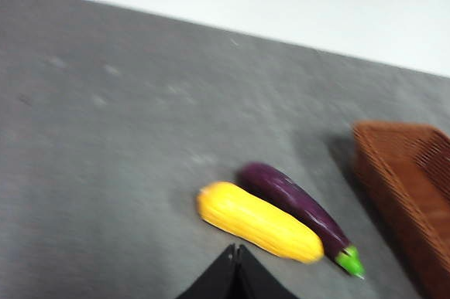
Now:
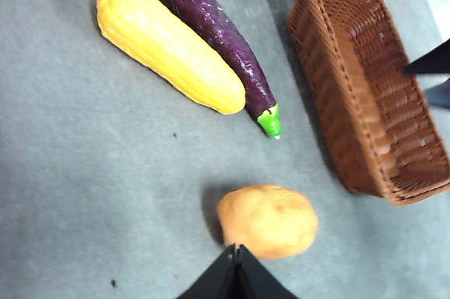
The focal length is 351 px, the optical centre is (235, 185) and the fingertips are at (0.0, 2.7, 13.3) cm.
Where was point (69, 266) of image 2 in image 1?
out of view
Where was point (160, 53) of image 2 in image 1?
[245, 225]
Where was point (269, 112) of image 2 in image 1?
[346, 254]
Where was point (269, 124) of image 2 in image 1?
[348, 264]
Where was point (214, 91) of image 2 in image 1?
[291, 245]
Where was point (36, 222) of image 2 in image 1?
out of view
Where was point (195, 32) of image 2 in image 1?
[272, 201]
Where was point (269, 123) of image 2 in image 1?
[348, 263]
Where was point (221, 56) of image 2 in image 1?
[295, 215]
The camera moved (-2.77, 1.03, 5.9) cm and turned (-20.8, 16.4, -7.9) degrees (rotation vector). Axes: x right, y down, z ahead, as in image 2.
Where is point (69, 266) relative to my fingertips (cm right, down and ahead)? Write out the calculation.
Same point in image 1: out of view, so can't triangulate
Depth by eye: about 20.4 cm
Right of the camera = (x - centre x) * depth / focal length = (69 - 235) * 20.4 / 351 = -9.6 cm
Down from the camera = (y - centre y) * depth / focal length = (266 - 185) * 20.4 / 351 = 4.7 cm
From the fingertips = (right, down, depth) - fingertips = (-9.6, 4.7, 20.4) - (0.0, 2.7, 13.3) = (-9.6, 2.0, 7.1) cm
Between the fingers? no
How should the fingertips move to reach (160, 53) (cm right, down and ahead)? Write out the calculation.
Same point in image 1: (245, 225)
Lens distortion: small
With the camera's turn undone = (245, 225) rotated by (20.8, -16.4, 7.9) degrees = (144, 88)
Shift in y = 88 - 53 = 35 px
Pixels from centre = 88 - 185 = -97 px
Depth = (focal length * move down - pixels from centre * move ahead) / shift = (351 * 1.03 - (-97) * 5.9) / 35 = (361.53 - (-572.3)) / 35 = 933.83 / 35 = 26.7 cm
Right of the camera = (x - centre x) * depth / focal length = (160 - 235) * 26.7 / 351 = -5.7 cm
Down from the camera = (y - centre y) * depth / focal length = (53 - 185) * 26.7 / 351 = -10.0 cm
From the fingertips = (right, down, depth) - fingertips = (-5.7, -10.0, 26.7) - (0.0, 2.7, 13.3) = (-5.7, -12.7, 13.4) cm
Between the fingers? no
